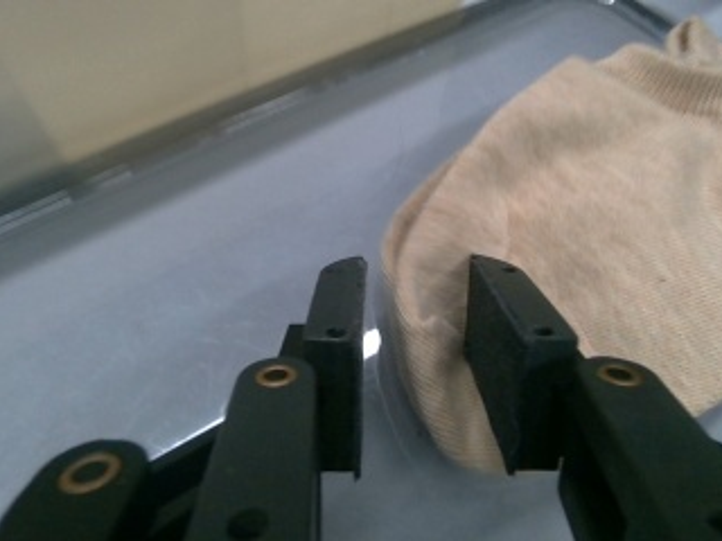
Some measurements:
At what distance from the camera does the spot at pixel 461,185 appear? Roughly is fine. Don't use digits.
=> Twelve centimetres
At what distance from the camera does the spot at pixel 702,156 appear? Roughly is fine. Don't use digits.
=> Fourteen centimetres
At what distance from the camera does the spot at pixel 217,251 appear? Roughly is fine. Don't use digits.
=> Thirteen centimetres
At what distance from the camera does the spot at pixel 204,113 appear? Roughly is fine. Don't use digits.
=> Fifteen centimetres
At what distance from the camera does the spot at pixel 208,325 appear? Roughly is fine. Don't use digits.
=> Twelve centimetres
